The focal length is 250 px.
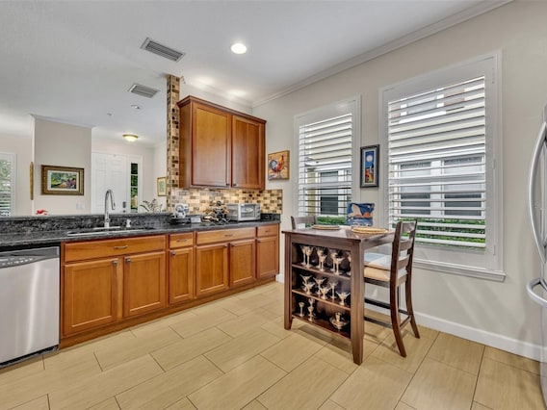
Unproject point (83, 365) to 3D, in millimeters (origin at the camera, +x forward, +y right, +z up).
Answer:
(1737, -1397, -1174)

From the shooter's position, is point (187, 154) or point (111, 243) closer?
point (111, 243)

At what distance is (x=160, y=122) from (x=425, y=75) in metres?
3.12

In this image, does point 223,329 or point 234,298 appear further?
point 234,298

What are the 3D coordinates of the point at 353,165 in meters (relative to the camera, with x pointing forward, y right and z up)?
(2.94, 0.93, 0.47)

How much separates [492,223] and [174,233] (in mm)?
2872

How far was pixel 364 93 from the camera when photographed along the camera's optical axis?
2880 mm

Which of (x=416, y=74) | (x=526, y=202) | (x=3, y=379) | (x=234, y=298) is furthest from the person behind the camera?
(x=234, y=298)

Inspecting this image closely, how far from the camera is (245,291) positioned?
10.9 feet

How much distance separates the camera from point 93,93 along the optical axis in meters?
3.13

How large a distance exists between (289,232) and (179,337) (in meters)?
1.35

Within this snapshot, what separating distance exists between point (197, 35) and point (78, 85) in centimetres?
183

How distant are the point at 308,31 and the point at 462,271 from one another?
262 cm

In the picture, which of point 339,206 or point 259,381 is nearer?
point 259,381

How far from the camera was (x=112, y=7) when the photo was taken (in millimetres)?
1972

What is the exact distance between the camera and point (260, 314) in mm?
2643

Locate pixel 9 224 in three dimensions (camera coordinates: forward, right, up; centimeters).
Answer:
(207, -235, -17)

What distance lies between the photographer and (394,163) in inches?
104

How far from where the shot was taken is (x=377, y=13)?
2215 mm

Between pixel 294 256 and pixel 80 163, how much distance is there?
3.01 meters

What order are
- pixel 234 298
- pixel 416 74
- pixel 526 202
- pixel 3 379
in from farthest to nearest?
pixel 234 298
pixel 416 74
pixel 526 202
pixel 3 379

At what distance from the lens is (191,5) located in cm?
202

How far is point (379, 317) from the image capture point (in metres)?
2.64
